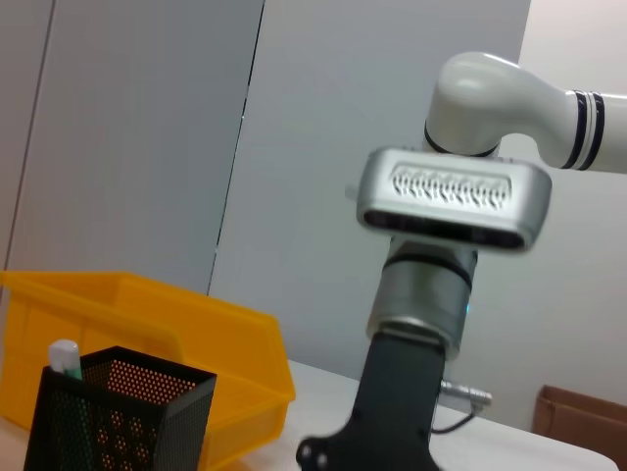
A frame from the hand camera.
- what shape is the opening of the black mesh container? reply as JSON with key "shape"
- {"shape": "square"}
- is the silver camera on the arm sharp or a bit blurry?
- a bit blurry
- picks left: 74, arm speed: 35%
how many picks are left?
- 74 picks
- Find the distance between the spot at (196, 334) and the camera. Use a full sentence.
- From where the picture was taken, the spot at (196, 334) is about 553 millimetres away.
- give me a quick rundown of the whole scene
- A white robot arm with a silver camera and a dark gripper mount reaches down over a white table. A yellow plastic bin and a black mesh container with a white-capped item in it are on the left, and a brown object sits at the right edge. Plain light grey panels make up the background.
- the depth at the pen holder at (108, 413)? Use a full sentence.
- Relative to the camera, the pen holder at (108, 413) sits at a depth of 306 millimetres.
